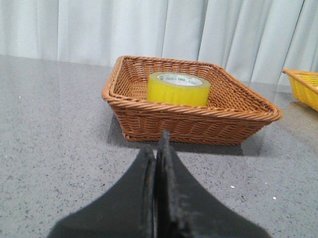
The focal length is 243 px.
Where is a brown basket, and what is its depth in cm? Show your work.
Position in the image: (149, 119)
Endpoints: (101, 96), (280, 109)
Apparent size = √((280 - 101)² + (109 - 96)²) = 179 px
Real size ≈ 23.8 cm
Depth = focal length × real size / apparent size = 243 × 23.8 / 179 = 32.3 cm
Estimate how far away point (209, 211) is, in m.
0.066
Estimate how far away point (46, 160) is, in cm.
27.6
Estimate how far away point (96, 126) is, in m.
0.368
